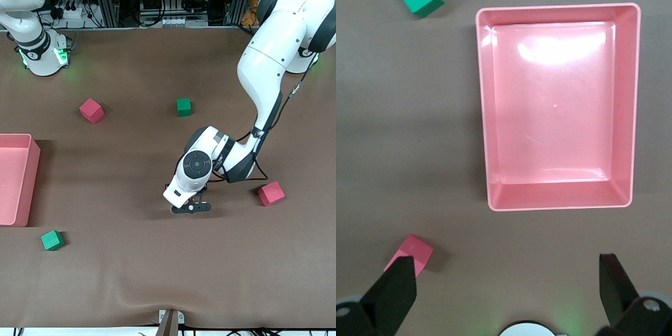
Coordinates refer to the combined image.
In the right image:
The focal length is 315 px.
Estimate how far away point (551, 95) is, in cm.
57.7
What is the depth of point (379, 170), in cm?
61.9
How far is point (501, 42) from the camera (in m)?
0.555
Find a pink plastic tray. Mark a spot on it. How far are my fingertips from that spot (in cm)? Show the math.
Where the fingertips would meet: pixel (507, 258), depth ≈ 16.4 cm
Pink plastic tray: pixel (627, 111), depth ≈ 51.4 cm
Ahead = object depth - fingertip depth = 51.4 - 16.4 = 35.0 cm
Right of the fingertips ≈ 17.5 cm
Down from the fingertips ≈ -11.4 cm
Distance = sqrt(ahead^2 + right^2 + down^2) = sqrt(35.0^2 + 17.5^2 + (-11.4)^2) = 40.8 cm
